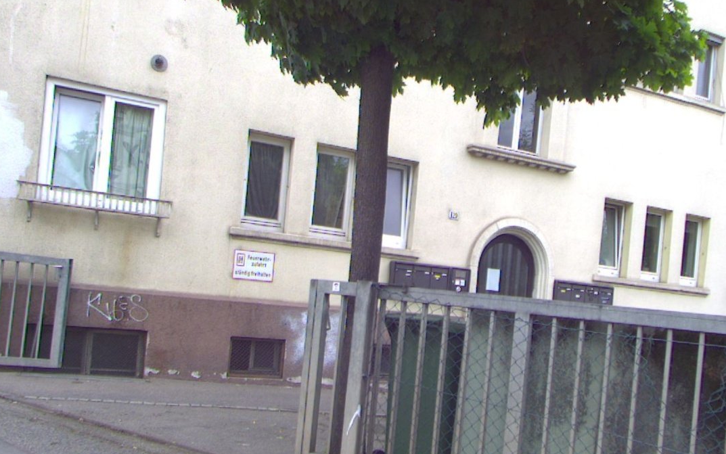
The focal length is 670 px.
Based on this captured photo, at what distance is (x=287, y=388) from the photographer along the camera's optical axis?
8.03 meters

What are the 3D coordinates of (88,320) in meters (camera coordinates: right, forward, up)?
(-2.94, 7.32, -0.98)

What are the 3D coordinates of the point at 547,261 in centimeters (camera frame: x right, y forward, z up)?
(270, 962, -49)

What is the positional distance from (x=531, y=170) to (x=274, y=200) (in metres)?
3.73

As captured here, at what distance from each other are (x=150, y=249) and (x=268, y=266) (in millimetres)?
1354

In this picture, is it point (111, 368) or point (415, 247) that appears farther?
point (415, 247)

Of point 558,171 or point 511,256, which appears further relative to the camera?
point 511,256

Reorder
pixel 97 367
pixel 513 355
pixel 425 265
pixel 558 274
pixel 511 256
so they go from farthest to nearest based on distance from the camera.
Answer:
1. pixel 511 256
2. pixel 558 274
3. pixel 425 265
4. pixel 97 367
5. pixel 513 355

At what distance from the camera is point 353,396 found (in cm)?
803

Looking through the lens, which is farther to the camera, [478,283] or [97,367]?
[478,283]

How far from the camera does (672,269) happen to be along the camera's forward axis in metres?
10.5

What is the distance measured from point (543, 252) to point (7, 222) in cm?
676

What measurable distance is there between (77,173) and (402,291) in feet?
17.0

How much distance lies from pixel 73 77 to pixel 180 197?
1591 mm

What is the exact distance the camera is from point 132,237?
764 centimetres

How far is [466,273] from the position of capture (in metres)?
9.02

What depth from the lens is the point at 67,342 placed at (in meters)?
7.46

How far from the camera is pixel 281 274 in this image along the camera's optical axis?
8215 millimetres

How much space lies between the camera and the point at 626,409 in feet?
10.4

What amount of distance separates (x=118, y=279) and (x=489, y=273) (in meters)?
4.89

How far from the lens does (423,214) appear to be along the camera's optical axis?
8.96 metres

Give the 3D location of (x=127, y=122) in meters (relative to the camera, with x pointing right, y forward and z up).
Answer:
(-2.62, 7.82, 1.11)

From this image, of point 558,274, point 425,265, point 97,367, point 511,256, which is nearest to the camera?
point 97,367
